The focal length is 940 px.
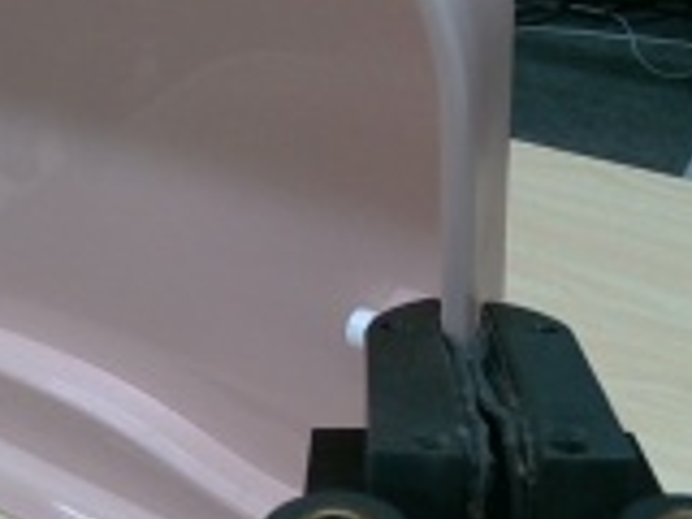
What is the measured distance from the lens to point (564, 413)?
82 mm

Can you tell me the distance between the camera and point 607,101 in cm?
177.4

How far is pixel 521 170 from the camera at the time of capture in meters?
0.535

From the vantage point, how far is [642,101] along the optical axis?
1.765m

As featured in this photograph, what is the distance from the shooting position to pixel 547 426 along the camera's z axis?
79mm

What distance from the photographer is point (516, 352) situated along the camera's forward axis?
9.4cm

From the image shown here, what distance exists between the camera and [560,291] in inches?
17.90

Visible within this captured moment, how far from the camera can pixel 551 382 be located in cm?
8.7

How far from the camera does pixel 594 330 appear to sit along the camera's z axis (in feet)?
1.418
